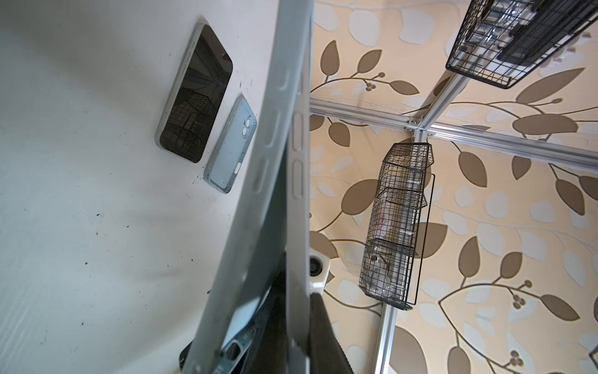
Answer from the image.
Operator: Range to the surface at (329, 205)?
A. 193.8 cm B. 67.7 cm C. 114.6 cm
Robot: B
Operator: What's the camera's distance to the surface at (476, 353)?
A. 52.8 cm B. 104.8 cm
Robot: A
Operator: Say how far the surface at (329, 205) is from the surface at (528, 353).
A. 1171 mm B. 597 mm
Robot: B
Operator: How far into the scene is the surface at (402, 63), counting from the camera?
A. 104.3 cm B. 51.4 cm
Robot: B
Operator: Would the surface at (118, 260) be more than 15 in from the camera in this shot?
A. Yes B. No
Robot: B
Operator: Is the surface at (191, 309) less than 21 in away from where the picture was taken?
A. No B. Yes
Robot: B
